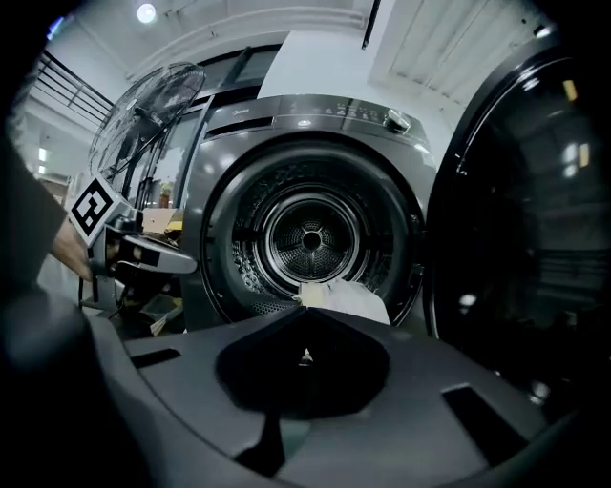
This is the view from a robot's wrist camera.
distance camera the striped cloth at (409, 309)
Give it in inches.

Not found

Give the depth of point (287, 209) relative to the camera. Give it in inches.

29.6 inches

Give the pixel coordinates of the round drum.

(310, 239)

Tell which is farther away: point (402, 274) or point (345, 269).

Point (345, 269)

